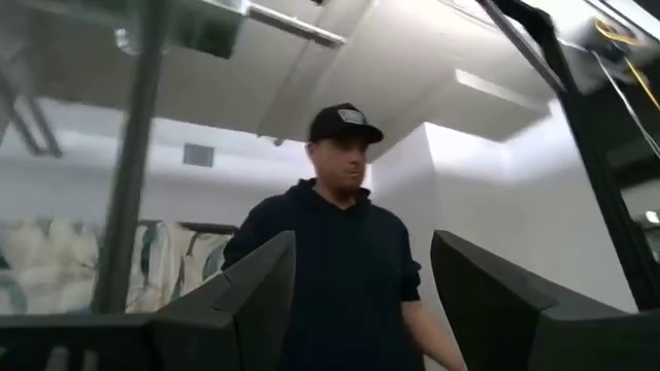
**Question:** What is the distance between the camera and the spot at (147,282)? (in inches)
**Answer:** It's 92.3 in away.

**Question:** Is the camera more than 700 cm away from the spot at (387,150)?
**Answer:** No.

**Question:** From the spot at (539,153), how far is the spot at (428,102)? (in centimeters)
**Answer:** They're about 128.5 cm apart.

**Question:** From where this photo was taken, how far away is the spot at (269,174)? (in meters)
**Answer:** Its depth is about 3.534 m.

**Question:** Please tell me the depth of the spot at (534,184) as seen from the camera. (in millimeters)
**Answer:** Close to 3345 mm.

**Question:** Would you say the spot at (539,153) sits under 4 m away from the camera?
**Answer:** Yes.

